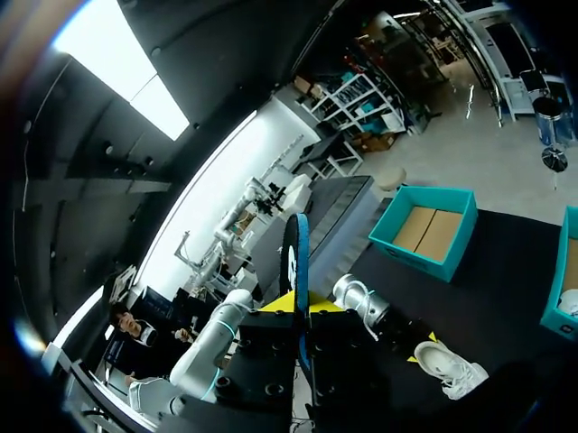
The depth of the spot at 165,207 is 3.926 m.
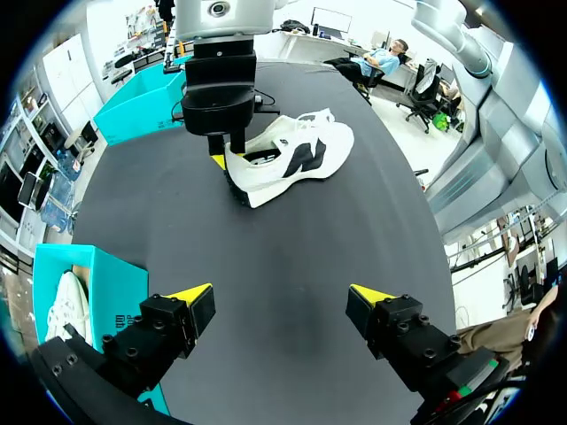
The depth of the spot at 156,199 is 0.328 m.
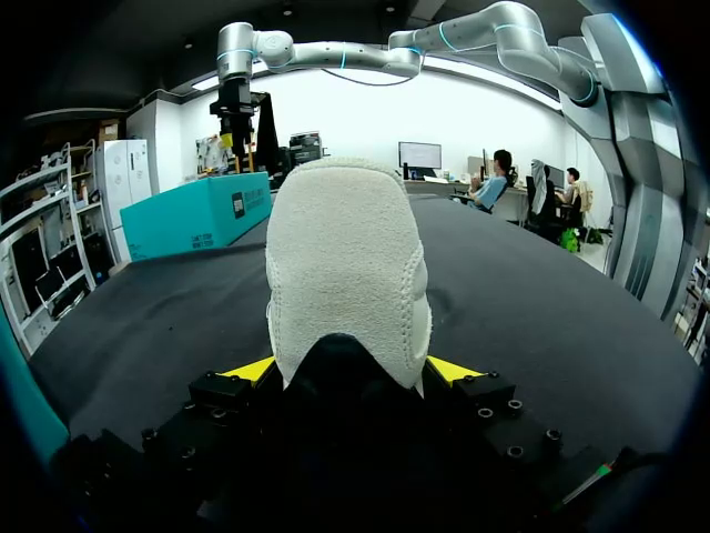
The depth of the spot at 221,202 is 0.385 m.
